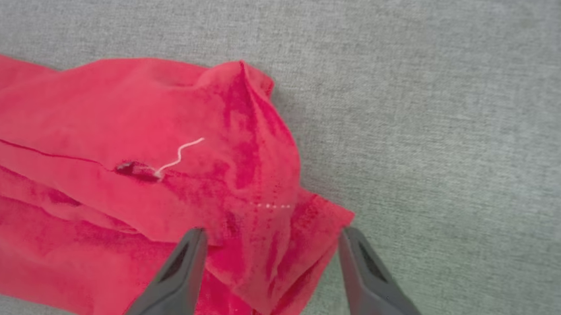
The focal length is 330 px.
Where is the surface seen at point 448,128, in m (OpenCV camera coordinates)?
(0.071, -0.012, 0.141)

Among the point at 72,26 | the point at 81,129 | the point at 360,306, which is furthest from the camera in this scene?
the point at 72,26

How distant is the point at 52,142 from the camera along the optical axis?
0.148 m

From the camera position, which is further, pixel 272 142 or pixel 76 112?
pixel 76 112

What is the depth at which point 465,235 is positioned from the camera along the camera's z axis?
5.23 inches

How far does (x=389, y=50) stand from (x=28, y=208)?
0.204 metres

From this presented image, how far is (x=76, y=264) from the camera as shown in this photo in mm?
154

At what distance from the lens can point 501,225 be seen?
0.131 m

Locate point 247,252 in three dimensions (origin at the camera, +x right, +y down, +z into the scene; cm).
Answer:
(-1.2, 3.5, 11.6)

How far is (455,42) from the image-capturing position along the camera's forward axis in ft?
0.483

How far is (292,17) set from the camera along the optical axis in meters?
0.164

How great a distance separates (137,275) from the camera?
0.467ft

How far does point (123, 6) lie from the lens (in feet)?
0.618

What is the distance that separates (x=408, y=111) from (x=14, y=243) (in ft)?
0.699

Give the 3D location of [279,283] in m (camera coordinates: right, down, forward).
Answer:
(0.000, 0.053, 0.132)

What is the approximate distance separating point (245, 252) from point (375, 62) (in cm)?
10.2

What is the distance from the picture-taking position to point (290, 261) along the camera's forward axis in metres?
0.133

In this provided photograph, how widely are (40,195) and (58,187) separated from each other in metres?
0.026

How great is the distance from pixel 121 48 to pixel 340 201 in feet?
0.483

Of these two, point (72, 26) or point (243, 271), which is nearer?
point (243, 271)

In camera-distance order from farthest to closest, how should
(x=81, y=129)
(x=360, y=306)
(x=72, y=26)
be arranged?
(x=72, y=26), (x=81, y=129), (x=360, y=306)

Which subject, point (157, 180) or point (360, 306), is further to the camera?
point (157, 180)

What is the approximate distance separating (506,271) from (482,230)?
18mm
